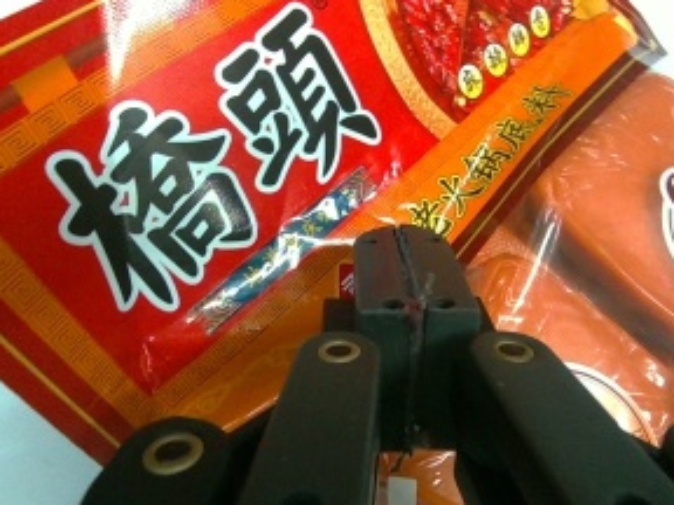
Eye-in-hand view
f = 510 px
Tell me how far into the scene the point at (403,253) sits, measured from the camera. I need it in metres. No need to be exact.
That's 0.09 m.
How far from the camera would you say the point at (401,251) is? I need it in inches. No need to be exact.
Its depth is about 4 in.
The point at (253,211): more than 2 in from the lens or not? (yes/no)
Yes
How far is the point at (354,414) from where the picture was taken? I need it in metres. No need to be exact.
About 0.06 m from the camera.
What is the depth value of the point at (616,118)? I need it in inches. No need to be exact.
5 in or so.
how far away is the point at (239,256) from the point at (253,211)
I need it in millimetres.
Roughly 12 mm.
